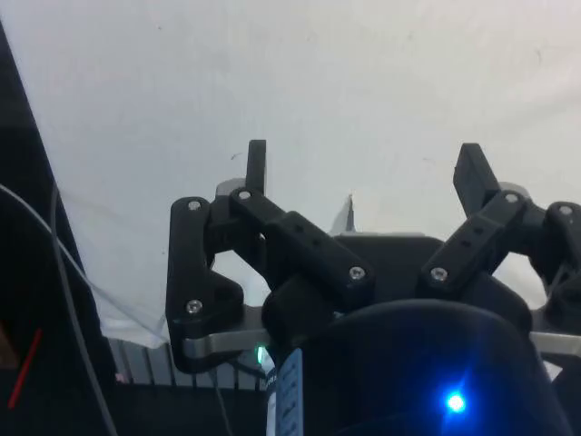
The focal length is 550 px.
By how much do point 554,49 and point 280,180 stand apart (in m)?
0.331

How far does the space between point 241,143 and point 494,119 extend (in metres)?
0.289

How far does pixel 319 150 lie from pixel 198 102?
0.151 meters

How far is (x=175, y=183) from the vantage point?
0.705 metres

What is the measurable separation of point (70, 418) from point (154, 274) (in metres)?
0.518

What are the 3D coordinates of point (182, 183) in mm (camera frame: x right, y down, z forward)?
(-139, -58, 704)

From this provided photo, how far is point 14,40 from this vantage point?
0.573 m

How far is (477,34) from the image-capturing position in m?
0.550

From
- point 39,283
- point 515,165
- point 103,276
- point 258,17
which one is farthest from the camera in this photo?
point 39,283

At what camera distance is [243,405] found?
1.100m

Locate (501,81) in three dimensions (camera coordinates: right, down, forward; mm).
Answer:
(220, -154, 585)

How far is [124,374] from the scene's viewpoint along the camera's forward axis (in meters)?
1.060

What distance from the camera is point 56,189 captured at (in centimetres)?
72.2

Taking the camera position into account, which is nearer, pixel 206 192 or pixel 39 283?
pixel 206 192

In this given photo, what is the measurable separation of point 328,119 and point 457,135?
150 mm

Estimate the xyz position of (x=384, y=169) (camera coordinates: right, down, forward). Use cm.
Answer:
(11.3, -7.2, 67.8)

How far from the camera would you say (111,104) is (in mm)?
624

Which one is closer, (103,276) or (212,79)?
(212,79)

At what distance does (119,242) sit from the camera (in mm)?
792

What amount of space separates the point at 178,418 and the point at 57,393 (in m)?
0.271

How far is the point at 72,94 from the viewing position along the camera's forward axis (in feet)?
2.027

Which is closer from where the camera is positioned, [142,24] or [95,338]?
[142,24]

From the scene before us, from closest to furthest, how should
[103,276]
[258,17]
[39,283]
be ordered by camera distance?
[258,17] < [103,276] < [39,283]
